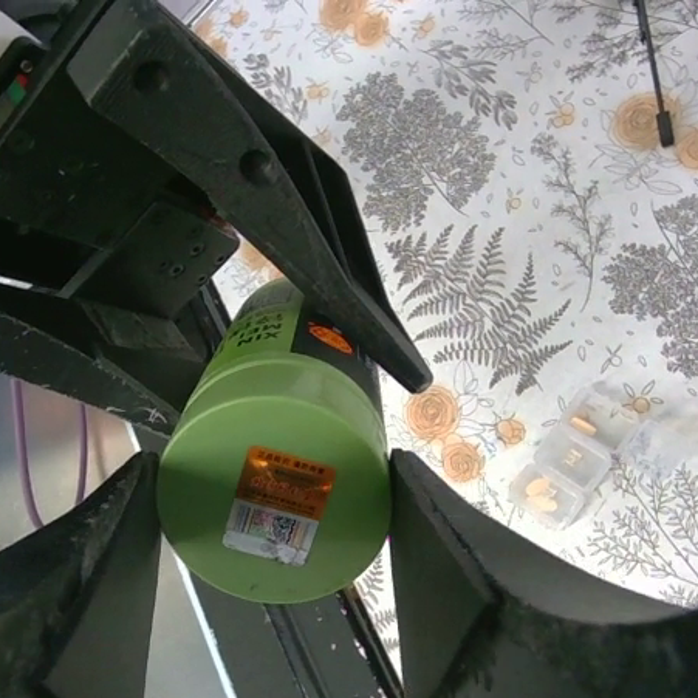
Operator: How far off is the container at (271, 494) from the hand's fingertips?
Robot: 14 mm
